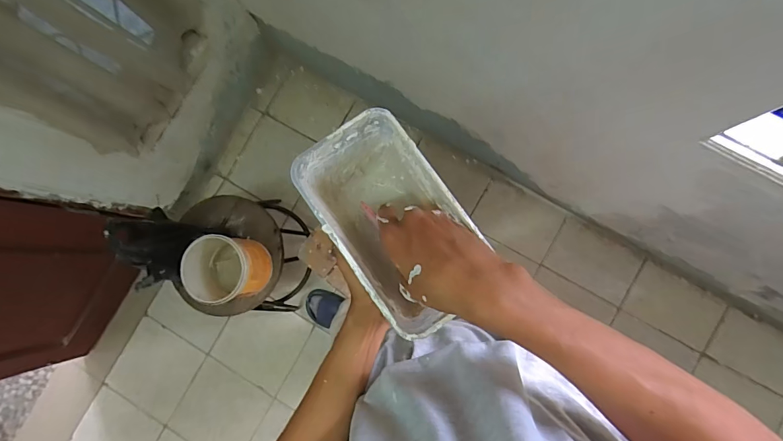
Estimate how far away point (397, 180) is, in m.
0.372
